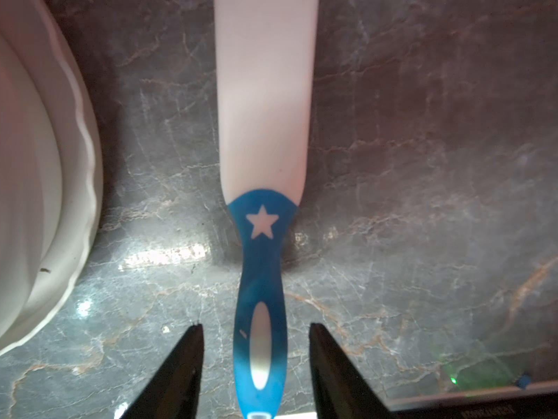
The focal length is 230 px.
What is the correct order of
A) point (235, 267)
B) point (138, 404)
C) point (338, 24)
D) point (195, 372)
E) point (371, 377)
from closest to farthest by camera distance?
point (138, 404) → point (195, 372) → point (338, 24) → point (235, 267) → point (371, 377)

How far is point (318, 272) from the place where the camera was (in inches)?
5.47

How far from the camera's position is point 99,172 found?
110mm

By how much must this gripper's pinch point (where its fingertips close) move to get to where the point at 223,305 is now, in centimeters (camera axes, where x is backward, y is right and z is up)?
(-4.3, -2.4, -0.4)

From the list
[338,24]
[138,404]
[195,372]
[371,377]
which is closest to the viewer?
[138,404]

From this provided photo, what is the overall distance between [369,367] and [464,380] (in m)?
0.07

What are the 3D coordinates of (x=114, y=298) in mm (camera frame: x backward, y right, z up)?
(-129, -97, -49)

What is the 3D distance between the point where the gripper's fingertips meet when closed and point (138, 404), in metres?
0.05

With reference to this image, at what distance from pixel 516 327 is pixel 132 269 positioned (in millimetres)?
236

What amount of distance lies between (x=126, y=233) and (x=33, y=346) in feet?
0.32

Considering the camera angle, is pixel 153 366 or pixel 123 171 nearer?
pixel 123 171

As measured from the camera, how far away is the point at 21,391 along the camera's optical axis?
0.455ft

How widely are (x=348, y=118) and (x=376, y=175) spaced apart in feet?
0.10

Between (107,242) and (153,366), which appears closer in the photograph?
(107,242)

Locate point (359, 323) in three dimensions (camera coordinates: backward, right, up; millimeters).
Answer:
(-151, 48, -65)

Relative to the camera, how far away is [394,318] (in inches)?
6.02

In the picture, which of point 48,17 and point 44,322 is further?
point 44,322

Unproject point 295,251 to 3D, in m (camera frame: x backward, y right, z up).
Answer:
(-0.134, 0.009, -0.022)

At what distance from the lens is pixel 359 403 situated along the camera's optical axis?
0.06 metres

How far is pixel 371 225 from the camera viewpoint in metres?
0.14

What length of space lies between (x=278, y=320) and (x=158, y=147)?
3.66 inches

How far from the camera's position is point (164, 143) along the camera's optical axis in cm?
11.1

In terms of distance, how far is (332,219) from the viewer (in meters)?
0.13

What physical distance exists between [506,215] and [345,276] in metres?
0.09

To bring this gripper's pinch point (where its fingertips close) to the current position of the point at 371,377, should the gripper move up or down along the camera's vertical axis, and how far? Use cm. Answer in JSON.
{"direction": "down", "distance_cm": 5.4}

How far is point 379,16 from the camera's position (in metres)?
0.11

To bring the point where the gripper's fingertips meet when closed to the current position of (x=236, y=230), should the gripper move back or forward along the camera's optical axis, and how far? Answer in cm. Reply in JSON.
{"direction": "forward", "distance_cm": 3.1}
